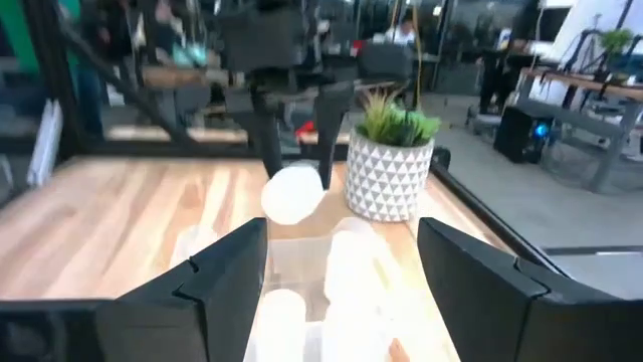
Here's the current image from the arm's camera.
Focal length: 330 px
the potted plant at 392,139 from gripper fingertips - 38.9 centimeters
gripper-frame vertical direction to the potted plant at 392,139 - down
